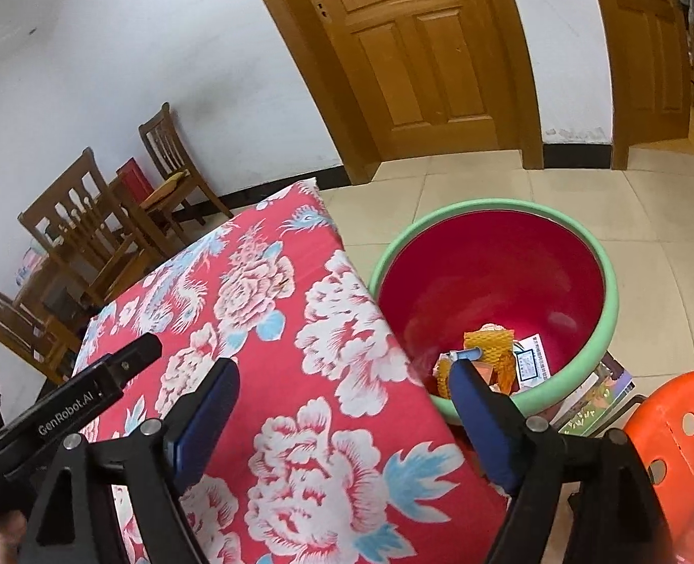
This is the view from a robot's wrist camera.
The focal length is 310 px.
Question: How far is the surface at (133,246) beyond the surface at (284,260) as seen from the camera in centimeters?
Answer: 82.9 cm

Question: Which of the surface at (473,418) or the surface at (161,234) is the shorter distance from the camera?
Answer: The surface at (473,418)

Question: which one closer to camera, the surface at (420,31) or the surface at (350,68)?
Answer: The surface at (420,31)

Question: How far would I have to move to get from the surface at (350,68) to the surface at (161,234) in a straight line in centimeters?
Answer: 129.0 cm

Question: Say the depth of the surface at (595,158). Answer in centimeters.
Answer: 95.9 cm

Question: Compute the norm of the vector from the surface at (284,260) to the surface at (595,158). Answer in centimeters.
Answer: 140.8 cm

